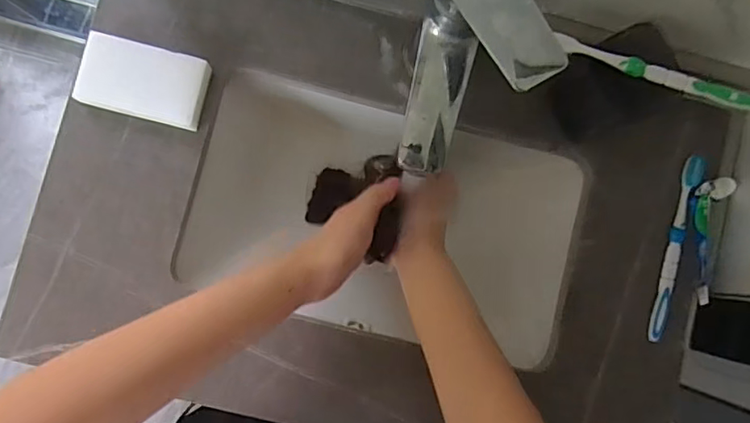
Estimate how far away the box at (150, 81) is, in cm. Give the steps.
Opposite edges: (79, 64), (205, 98)
Actual span parallel to the image plane ≈ 11.3 cm
Span in pixels = √((205 - 79)² + (98 - 64)²) = 131 px
Focal length ≈ 550 px
Depth = focal length · actual span / span in pixels = 550 · 11.3 / 131 = 47.4 cm
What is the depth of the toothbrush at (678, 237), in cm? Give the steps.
Opposite edges: (696, 154), (654, 343)
Actual span parallel to the image plane ≈ 17.8 cm
Span in pixels = √((696 - 654)² + (343 - 154)²) = 194 px
Depth = focal length · actual span / span in pixels = 550 · 17.8 / 194 = 50.5 cm
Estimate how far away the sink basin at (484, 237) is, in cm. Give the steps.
Opposite edges: (199, 174), (565, 268)
Actual span parallel to the image plane ≈ 39.4 cm
Span in pixels = √((565 - 199)² + (268 - 174)²) = 378 px
Depth = focal length · actual span / span in pixels = 550 · 39.4 / 378 = 57.3 cm
